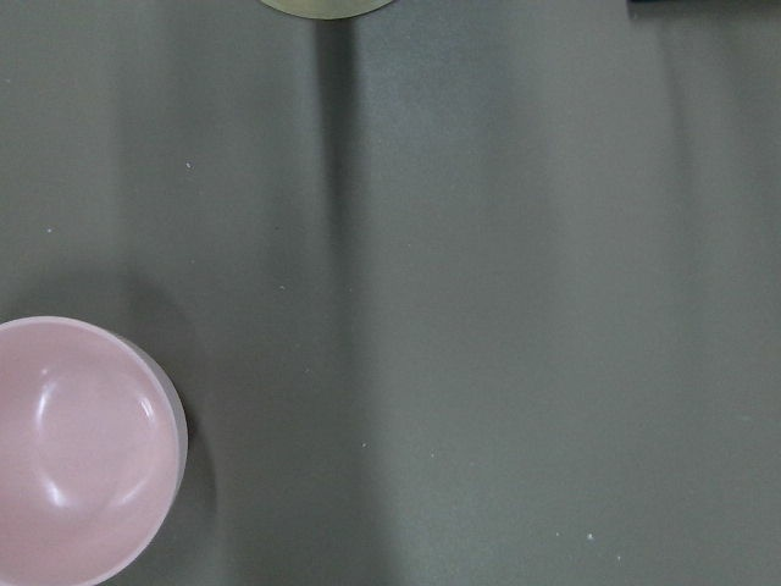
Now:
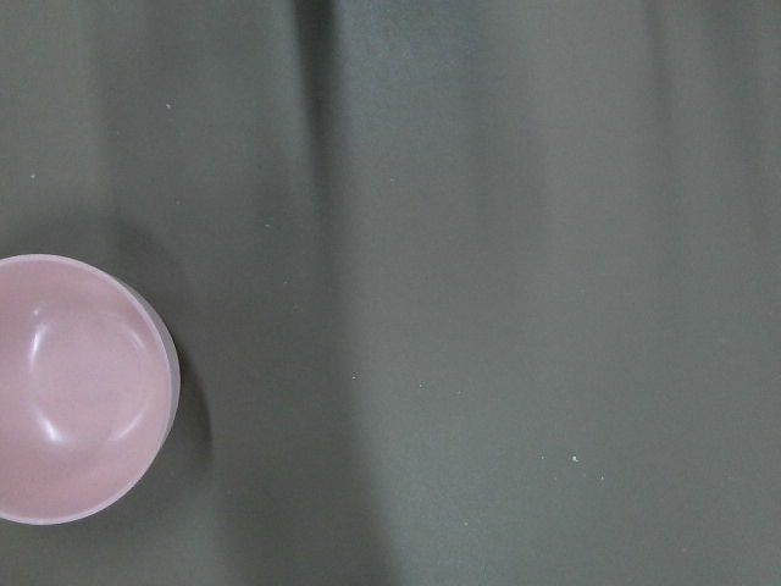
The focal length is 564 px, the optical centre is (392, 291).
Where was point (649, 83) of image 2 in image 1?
[670, 156]
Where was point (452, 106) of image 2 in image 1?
[471, 174]
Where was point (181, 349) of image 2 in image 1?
[189, 410]
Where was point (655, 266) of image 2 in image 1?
[675, 340]
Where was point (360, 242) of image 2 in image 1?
[375, 306]
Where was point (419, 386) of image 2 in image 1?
[431, 456]
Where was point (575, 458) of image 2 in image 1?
[591, 536]
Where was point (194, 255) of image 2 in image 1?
[207, 315]
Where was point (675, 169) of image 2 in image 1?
[695, 242]
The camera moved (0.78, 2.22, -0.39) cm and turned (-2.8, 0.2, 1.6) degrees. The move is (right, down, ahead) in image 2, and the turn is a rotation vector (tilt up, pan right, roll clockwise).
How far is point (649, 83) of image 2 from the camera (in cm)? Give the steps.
Match in image 1: (670, 156)
Lens distortion: small
Without the rotation = (670, 156) rotated by (2.8, -0.2, -1.6) degrees = (667, 119)
Shift in y = 119 - 83 = 36 px
Pixels from centre = 119 - 291 = -172 px
Depth = (focal length * move down - pixels from centre * move ahead) / shift = (564 * 2.22 - (-172) * (-0.39)) / 36 = (1252.08 - 67.08) / 36 = 1185 / 36 = 32.9 cm
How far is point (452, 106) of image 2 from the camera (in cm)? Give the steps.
Match in image 1: (471, 174)
Lens distortion: small
Without the rotation = (471, 174) rotated by (2.8, -0.2, -1.6) degrees = (466, 143)
Shift in y = 143 - 106 = 37 px
Pixels from centre = 143 - 291 = -148 px
Depth = (focal length * move down - pixels from centre * move ahead) / shift = (564 * 2.22 - (-148) * (-0.39)) / 37 = (1252.08 - 57.72) / 37 = 1194.36 / 37 = 32.3 cm
